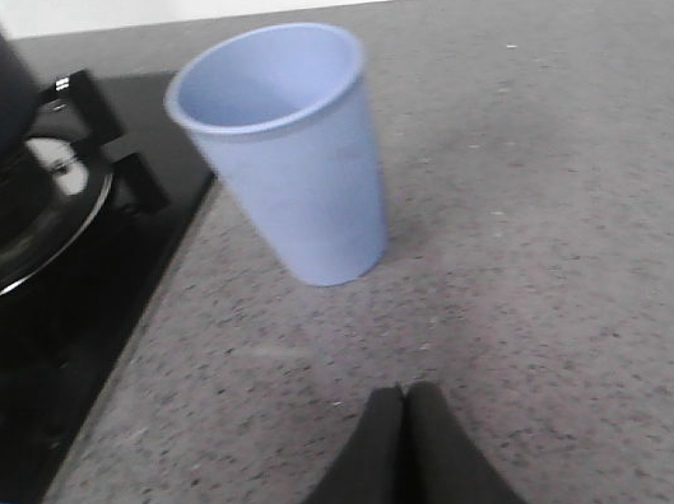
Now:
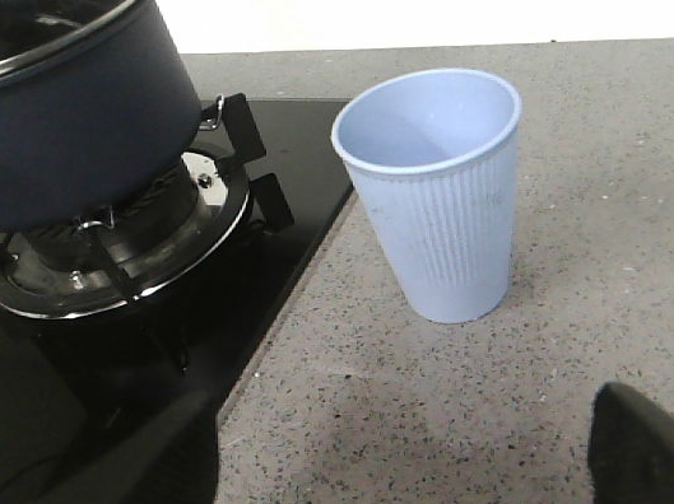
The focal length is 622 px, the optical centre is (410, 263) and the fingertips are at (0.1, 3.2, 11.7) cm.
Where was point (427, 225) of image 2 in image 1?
[285, 185]
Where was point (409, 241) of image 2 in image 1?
[271, 204]
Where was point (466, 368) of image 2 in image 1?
[350, 327]
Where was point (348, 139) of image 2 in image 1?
[191, 103]
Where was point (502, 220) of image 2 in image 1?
[364, 175]
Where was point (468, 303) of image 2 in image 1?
[346, 263]
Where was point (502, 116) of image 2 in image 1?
[344, 66]
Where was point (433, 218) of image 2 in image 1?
[289, 177]
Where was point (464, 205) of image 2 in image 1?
[318, 161]
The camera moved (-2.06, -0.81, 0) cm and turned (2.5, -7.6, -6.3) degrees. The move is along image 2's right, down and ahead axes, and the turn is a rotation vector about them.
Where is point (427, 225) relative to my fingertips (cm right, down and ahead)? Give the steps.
Same point in image 1: (285, 185)
Lens distortion: small
Without the rotation = (285, 185) rotated by (-2.5, 7.6, 6.3) degrees = (377, 205)
Disparity in x = 377 - 427 = -50 px
Pixels from centre = 377 - 410 = -33 px
Depth = (focal length * move right - pixels from centre * move ahead) / disparity = (622 * (-2.06) - (-33) * 0) / (-50) = (-1281.32 - 0) / (-50) = -1281.32 / (-50) = 25.6 cm
Right of the camera = (x - centre x) * depth / focal length = (427 - 410) * 25.6 / 622 = 0.7 cm
Down from the camera = (y - centre y) * depth / focal length = (225 - 263) * 25.6 / 622 = -1.6 cm
From the fingertips = (right, down, depth) - fingertips = (0.7, -1.6, 25.6) - (0.1, 3.2, 11.7) = (0.6, -4.8, 13.9) cm
Between the fingers? no
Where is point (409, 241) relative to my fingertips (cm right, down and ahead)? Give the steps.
Same point in image 1: (271, 204)
Lens distortion: small
Without the rotation = (271, 204) rotated by (-2.5, 7.6, 6.3) degrees = (361, 222)
Disparity in x = 361 - 409 = -48 px
Pixels from centre = 361 - 410 = -49 px
Depth = (focal length * move right - pixels from centre * move ahead) / disparity = (622 * (-2.06) - (-49) * 0) / (-48) = (-1281.32 - 0) / (-48) = -1281.32 / (-48) = 26.7 cm
Right of the camera = (x - centre x) * depth / focal length = (409 - 410) * 26.7 / 622 = 0.0 cm
Down from the camera = (y - centre y) * depth / focal length = (241 - 263) * 26.7 / 622 = -0.9 cm
From the fingertips = (right, down, depth) - fingertips = (0.0, -0.9, 26.7) - (0.1, 3.2, 11.7) = (-0.1, -4.1, 15.0) cm
Between the fingers? no
